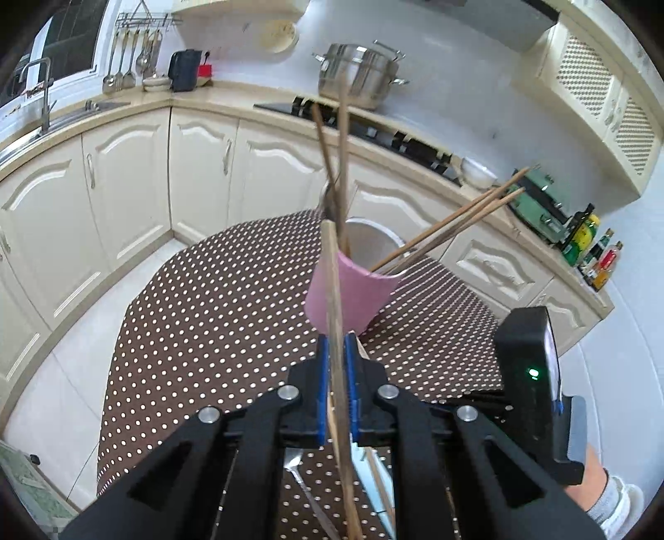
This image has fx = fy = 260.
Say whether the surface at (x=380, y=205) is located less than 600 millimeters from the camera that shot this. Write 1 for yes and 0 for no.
0
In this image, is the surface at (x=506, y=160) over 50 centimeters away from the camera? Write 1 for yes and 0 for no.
1
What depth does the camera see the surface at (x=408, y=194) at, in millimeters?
roughly 698 millimeters
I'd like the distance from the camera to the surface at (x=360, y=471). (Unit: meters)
roughly 0.178 meters
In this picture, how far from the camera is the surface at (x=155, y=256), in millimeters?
roughly 1100 millimeters
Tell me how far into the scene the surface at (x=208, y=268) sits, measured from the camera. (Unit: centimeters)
roughly 29.5 centimeters
